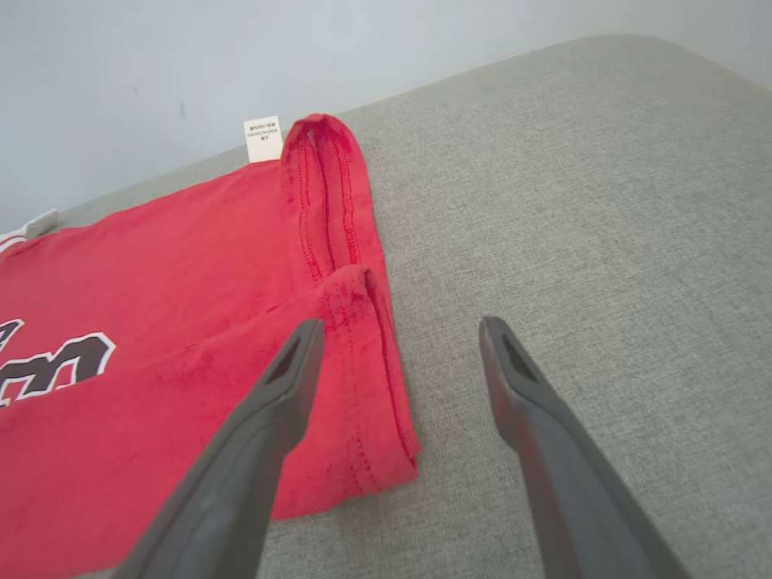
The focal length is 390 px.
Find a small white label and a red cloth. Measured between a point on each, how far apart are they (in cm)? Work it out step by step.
Small white label: pixel (263, 127), depth ~ 28.0 cm
Red cloth: pixel (170, 292), depth ~ 21.6 cm
Gap in the image plane ~ 12.5 cm
Depth gap = 28.0 - 21.6 = 6.4 cm
Straight-line distance = sqrt(gap in the image plane**2 + depth gap**2) = sqrt(12.5**2 + 6.4**2) = 14.0 cm
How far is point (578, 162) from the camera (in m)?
0.22
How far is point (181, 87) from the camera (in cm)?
43.2
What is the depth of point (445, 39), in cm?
45.0
